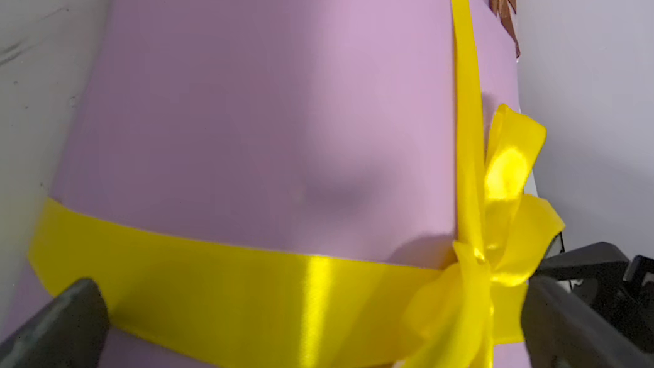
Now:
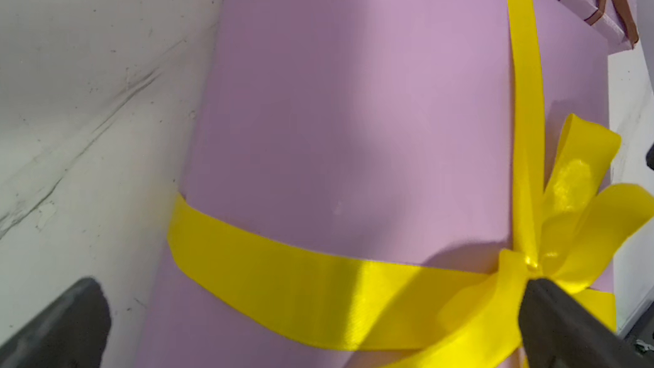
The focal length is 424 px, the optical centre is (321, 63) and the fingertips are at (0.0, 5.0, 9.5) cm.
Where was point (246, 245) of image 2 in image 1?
[160, 249]
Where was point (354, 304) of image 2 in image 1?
[323, 315]
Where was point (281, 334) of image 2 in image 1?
[218, 367]
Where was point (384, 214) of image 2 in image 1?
[347, 203]
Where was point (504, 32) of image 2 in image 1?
[446, 12]
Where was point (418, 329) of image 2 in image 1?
[380, 335]
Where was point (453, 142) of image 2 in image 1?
[409, 118]
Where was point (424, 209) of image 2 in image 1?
[386, 197]
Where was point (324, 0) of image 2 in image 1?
out of view
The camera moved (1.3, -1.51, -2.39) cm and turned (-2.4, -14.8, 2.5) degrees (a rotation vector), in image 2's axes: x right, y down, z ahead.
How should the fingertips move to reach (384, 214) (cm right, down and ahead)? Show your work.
Same point in image 1: (347, 203)
Lens distortion: small
With the camera's turn undone = (347, 203) rotated by (2.4, 14.8, -2.5) degrees = (466, 187)
Shift in x = 466 - 384 = 82 px
Pixels from centre = 466 - 321 = 145 px
Depth = (focal length · move right - pixels from centre · move ahead) / shift = (424 · 1.3 - 145 · (-2.39)) / 82 = (551.2 - (-346.55)) / 82 = 897.75 / 82 = 10.9 cm
Right of the camera ≈ 1.6 cm
Down from the camera ≈ 3.7 cm
Offset = (right, down, depth) - fingertips = (1.6, 3.7, 10.9) - (0.0, 5.0, 9.5) = (1.6, -1.3, 1.4) cm
Between the fingers? no
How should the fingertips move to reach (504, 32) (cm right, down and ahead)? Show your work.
Same point in image 1: (446, 12)
Lens distortion: small
With the camera's turn undone = (446, 12) rotated by (2.4, 14.8, -2.5) degrees = (576, -22)
Shift in x = 576 - 504 = 72 px
Pixels from centre = 576 - 321 = 255 px
Depth = (focal length · move right - pixels from centre · move ahead) / shift = (424 · 1.3 - 255 · (-2.39)) / 72 = (551.2 - (-609.45)) / 72 = 1160.65 / 72 = 16.1 cm
Right of the camera = (x - centre x) · depth / focal length = (504 - 321) · 16.1 / 424 = 6.9 cm
Down from the camera = (y - centre y) · depth / focal length = (32 - 63) · 16.1 / 424 = -1.2 cm
Offset = (right, down, depth) - fingertips = (6.9, -1.2, 16.1) - (0.0, 5.0, 9.5) = (6.9, -6.2, 6.6) cm
Between the fingers? no
